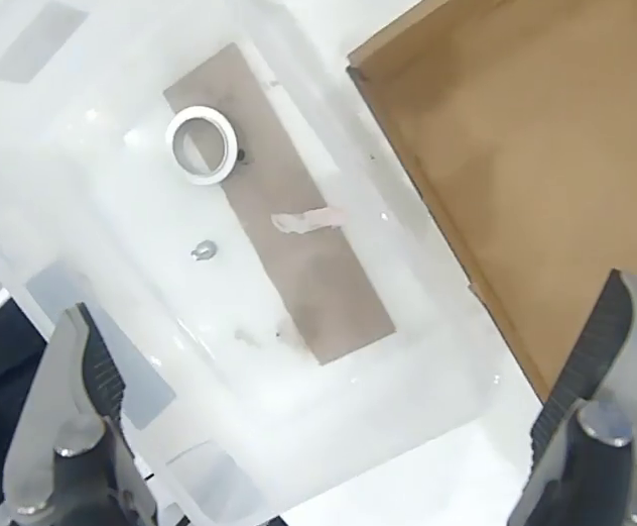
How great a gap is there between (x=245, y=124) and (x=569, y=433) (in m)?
0.28

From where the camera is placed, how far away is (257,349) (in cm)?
35.1

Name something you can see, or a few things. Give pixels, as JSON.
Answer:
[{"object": "clear tray", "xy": [87, 69]}]

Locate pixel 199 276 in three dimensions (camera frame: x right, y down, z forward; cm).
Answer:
(-8.0, 0.9, 34.6)

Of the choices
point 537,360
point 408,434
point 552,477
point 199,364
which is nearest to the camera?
point 552,477

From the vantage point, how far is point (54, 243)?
11.79 inches

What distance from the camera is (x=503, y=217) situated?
29.7 cm

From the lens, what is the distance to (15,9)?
234mm

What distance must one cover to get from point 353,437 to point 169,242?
19.5 cm

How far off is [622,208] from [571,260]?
0.04 meters

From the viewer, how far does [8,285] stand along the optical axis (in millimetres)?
262

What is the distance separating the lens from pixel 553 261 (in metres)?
0.30

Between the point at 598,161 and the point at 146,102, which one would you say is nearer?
the point at 598,161

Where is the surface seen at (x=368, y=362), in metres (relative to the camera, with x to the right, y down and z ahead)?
(0.040, 0.070, 0.339)

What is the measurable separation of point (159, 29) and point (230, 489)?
295 mm

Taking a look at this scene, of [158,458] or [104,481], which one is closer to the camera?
[104,481]

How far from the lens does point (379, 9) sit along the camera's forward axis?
0.29m

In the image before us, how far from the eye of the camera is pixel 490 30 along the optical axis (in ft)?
0.90
